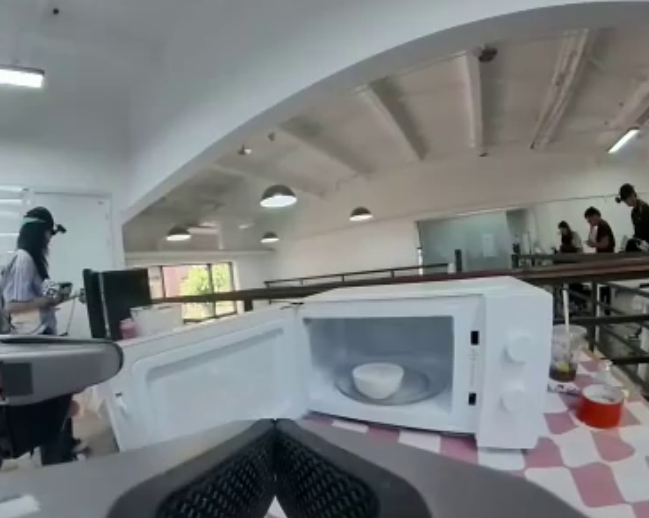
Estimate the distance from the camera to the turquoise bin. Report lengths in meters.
turquoise bin not visible
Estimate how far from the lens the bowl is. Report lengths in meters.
0.49
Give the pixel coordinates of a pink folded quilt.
not in frame
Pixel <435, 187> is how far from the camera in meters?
5.76
